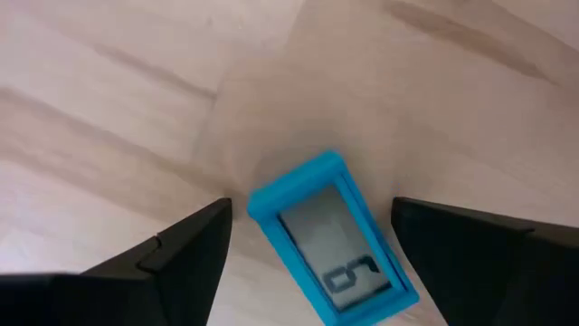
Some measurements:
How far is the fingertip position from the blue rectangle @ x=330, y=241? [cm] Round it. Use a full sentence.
The straight-line distance between the gripper tips and the blue rectangle @ x=330, y=241 is 1 centimetre.

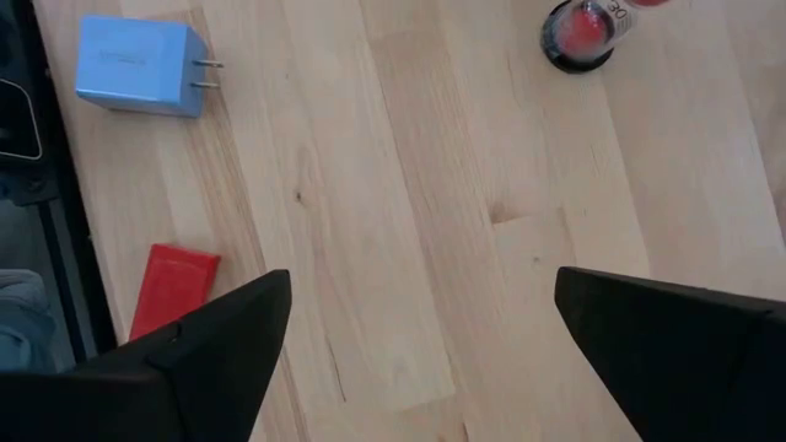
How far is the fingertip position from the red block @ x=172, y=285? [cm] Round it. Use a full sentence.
The straight-line distance between the gripper tips and the red block @ x=172, y=285 is 18 centimetres.

